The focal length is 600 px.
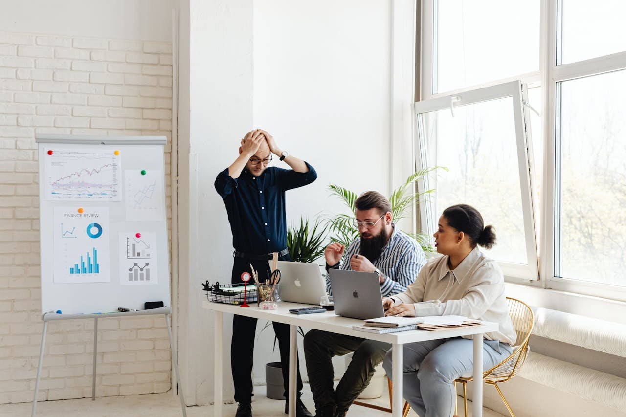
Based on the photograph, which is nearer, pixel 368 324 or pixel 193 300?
pixel 368 324

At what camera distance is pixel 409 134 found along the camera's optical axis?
5.00 m

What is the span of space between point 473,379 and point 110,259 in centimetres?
228

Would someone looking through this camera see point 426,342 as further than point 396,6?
No

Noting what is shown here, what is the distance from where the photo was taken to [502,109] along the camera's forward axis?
4.15 meters

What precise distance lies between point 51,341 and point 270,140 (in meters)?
2.15

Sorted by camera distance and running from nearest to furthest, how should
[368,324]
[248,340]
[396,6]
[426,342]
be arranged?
1. [368,324]
2. [426,342]
3. [248,340]
4. [396,6]

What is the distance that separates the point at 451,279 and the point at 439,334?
56 cm

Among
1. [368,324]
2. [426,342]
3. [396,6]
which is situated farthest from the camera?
[396,6]

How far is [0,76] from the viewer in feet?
13.8

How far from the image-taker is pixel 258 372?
180 inches

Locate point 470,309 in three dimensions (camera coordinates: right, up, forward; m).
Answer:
(0.75, -0.48, 2.88)

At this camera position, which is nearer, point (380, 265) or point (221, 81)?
point (380, 265)

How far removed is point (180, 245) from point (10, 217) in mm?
1184

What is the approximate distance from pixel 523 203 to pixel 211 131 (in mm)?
2168

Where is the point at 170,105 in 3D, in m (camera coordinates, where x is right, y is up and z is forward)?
(-1.07, 0.77, 4.54)

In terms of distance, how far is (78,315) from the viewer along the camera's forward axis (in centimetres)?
367

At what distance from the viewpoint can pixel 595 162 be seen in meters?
3.48

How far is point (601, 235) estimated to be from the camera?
3.46 m

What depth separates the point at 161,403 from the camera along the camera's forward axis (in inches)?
167

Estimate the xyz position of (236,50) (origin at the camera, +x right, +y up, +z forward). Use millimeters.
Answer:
(-542, 1125, 4305)

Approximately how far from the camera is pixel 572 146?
364 cm

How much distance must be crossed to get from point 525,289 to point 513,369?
921mm
